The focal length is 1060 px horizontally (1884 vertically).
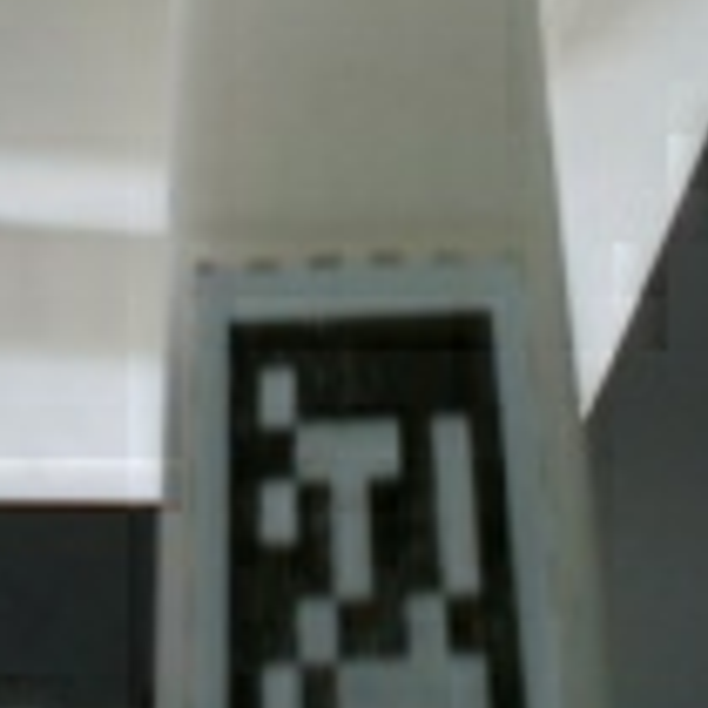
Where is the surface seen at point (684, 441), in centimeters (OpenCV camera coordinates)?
(6.6, 1.0, 21.9)

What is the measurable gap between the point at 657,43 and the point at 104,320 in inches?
2.68

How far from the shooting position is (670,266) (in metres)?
0.19

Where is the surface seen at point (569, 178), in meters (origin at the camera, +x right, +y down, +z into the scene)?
(0.026, -0.012, 0.130)

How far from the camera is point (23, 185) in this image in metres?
0.12

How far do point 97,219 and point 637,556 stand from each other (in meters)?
0.15

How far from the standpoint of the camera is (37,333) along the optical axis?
0.13 metres

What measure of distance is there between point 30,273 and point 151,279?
15 mm

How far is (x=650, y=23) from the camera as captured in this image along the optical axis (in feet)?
0.39

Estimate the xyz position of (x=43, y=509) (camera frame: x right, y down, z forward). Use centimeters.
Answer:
(-6.0, 1.7, 20.4)

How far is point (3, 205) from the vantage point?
12.3 cm

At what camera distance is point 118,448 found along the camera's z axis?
0.455 ft

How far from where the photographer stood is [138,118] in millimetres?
126

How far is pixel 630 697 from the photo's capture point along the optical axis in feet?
0.90

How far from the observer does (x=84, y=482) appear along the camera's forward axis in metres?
0.14
